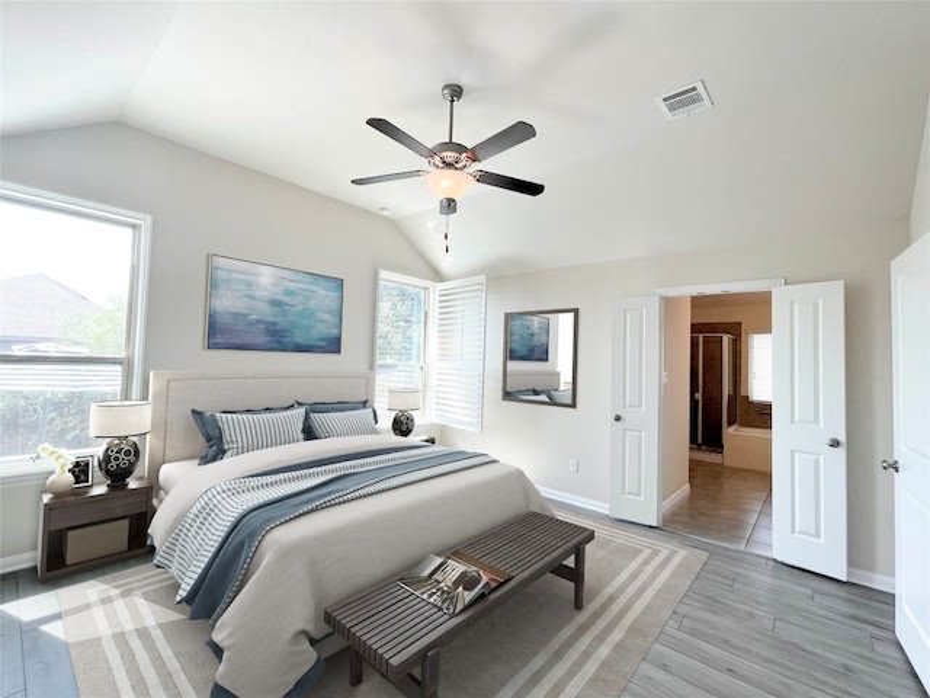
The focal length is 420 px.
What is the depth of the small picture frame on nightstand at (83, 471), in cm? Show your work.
Edge pixels: (82, 455), (82, 487)
Actual size ~ 21.5 cm
Size in pixels = 487 - 455 = 32 px
Depth = focal length * actual size / size in pixels = 420 * 21.5 / 32 = 282.2 cm
